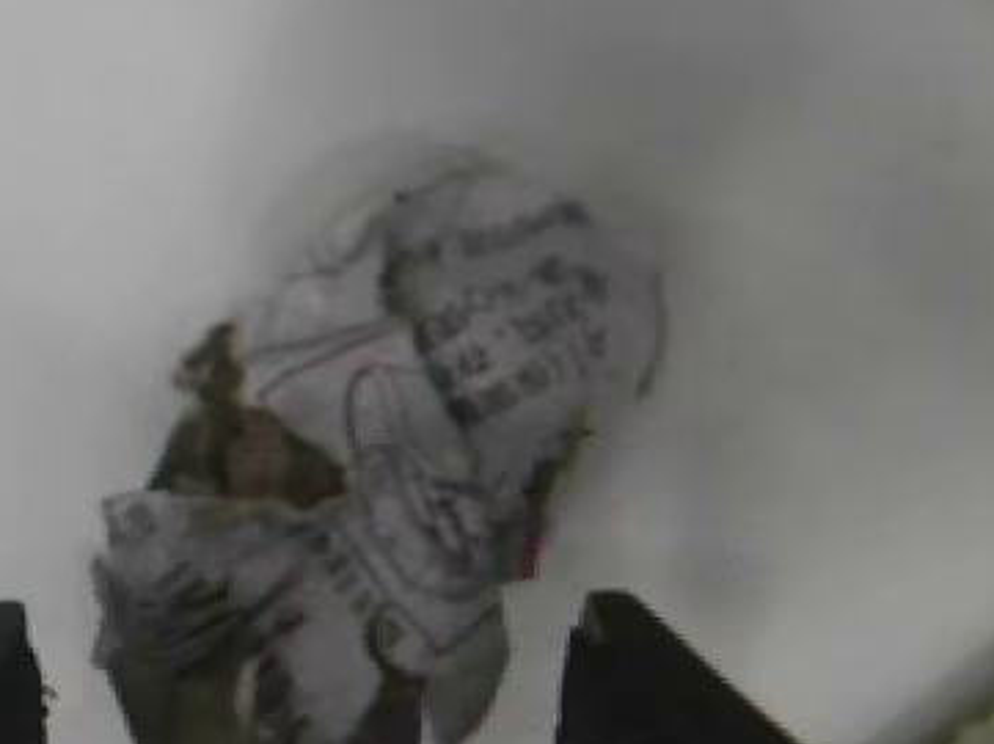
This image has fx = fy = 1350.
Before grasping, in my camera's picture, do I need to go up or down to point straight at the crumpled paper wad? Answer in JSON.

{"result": "up"}

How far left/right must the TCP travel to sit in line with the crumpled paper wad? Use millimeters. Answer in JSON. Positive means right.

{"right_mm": 5}

